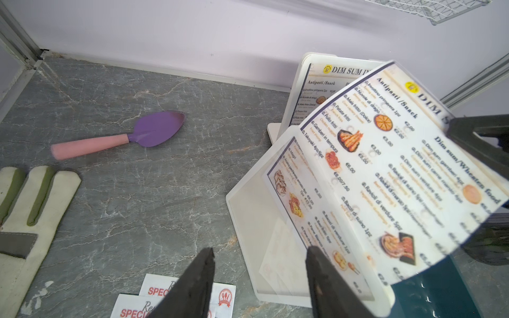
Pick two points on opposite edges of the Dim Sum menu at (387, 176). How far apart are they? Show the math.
True size ~ 12.8 cm
Edge pixels: (339, 223), (451, 115)
Size in the image = sqrt((451 - 339)**2 + (223 - 115)**2) = 156 px
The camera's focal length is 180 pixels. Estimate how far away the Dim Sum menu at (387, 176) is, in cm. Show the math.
Distance from the camera = focal length * true size / size in the image = 180 * 12.8 / 156 = 14.8 cm
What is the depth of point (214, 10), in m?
0.379
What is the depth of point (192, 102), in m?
0.431
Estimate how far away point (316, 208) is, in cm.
17.4
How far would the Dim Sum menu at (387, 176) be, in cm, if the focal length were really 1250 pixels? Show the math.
Distance from the camera = focal length * true size / size in the image = 1250 * 12.8 / 156 = 102.6 cm
